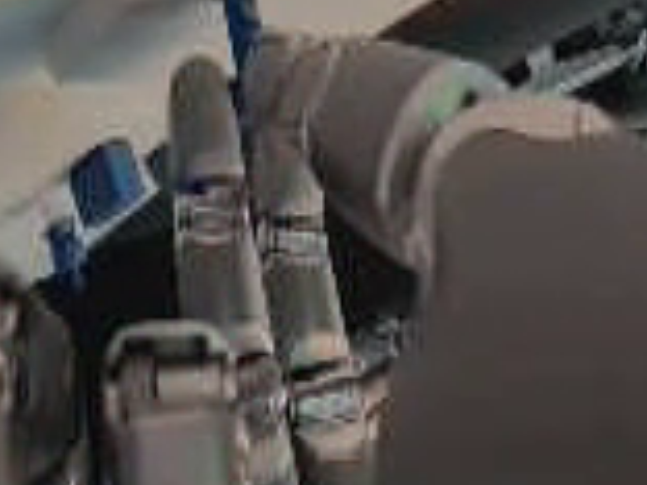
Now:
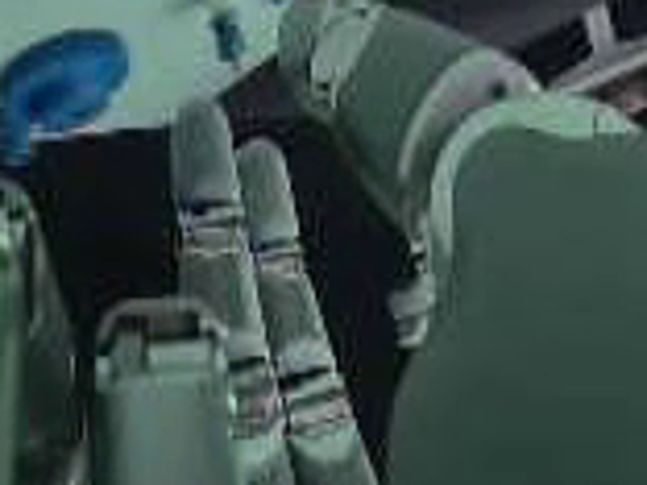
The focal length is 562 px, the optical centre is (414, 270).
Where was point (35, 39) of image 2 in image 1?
out of view
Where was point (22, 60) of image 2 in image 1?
out of view
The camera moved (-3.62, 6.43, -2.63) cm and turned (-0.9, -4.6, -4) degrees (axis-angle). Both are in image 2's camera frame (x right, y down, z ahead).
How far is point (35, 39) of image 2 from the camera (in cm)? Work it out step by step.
Match in image 1: out of view, so can't triangulate
Depth ≈ 18.8 cm
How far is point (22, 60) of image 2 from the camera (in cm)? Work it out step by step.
Match in image 1: out of view, so can't triangulate
Depth ≈ 19.5 cm
